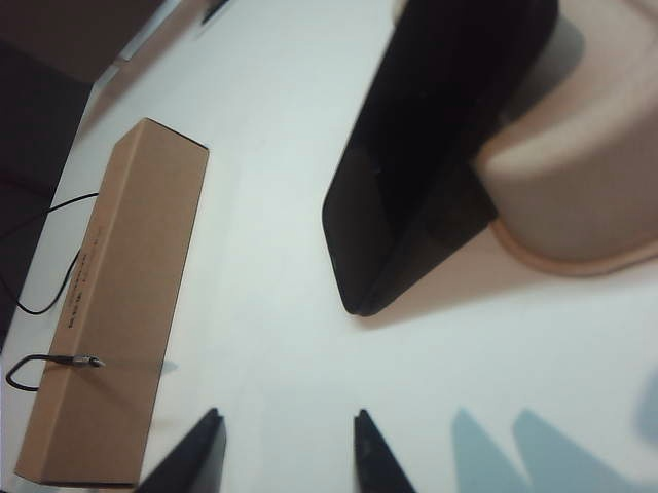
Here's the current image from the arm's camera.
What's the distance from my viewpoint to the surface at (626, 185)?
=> 14.6 cm
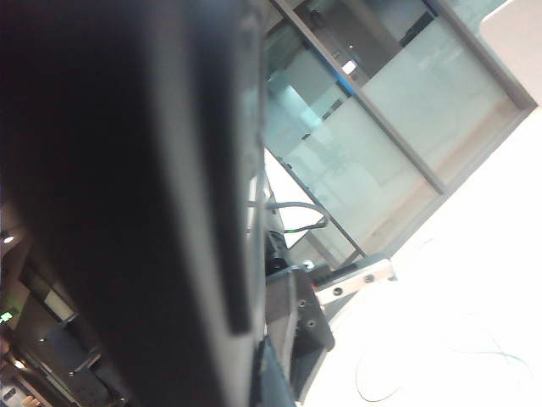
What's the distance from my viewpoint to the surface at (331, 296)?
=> 23.8 cm
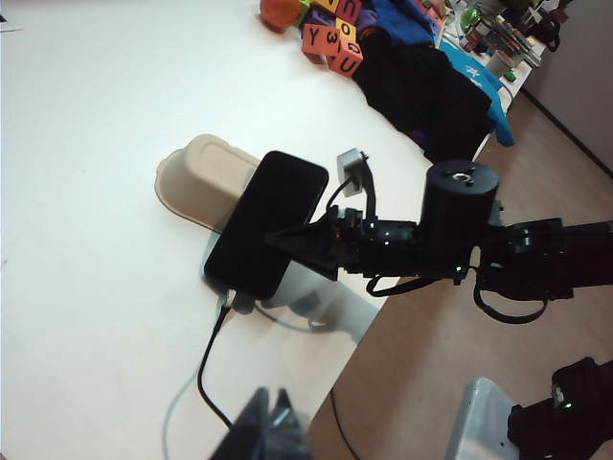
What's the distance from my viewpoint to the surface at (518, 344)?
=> 213.5 cm
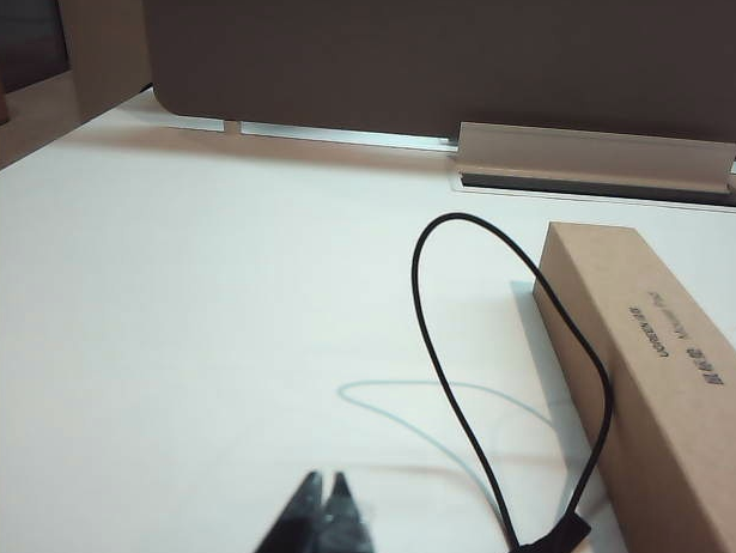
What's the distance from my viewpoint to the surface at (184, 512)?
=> 26.2 cm
